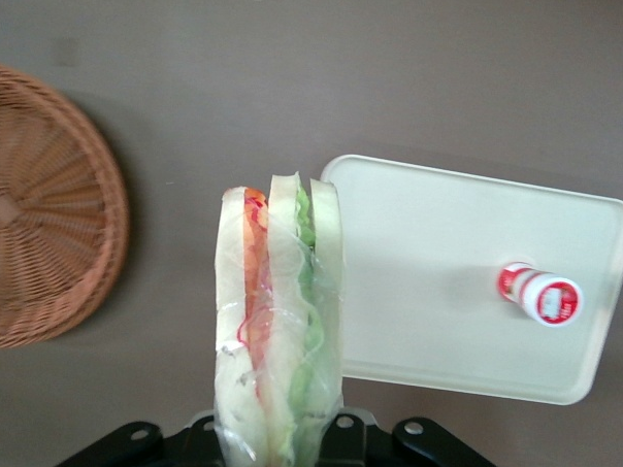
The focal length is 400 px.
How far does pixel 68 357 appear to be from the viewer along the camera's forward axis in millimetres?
486

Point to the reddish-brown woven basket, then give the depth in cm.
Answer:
(42, 247), 45.1 cm

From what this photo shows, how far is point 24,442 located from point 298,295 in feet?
1.908

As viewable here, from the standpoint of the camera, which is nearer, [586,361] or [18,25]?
[18,25]

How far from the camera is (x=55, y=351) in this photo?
1.590 feet

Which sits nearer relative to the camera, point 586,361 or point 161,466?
point 161,466

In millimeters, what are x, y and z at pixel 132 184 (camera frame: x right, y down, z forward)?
(-205, -56, 458)

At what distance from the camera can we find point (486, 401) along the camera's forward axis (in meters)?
0.507

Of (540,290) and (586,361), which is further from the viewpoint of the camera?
(586,361)

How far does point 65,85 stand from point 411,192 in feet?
1.326

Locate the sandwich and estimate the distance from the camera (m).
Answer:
(277,320), 0.113 m

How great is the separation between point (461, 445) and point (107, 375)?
1.649ft

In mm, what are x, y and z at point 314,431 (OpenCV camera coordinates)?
(1, 53, 106)

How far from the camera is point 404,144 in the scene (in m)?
0.460

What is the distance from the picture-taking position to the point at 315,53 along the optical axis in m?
0.445

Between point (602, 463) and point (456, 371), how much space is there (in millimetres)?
245

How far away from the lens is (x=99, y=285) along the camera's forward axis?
416 millimetres

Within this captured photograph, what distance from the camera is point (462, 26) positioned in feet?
1.458

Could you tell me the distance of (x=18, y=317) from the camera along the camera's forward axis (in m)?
0.447
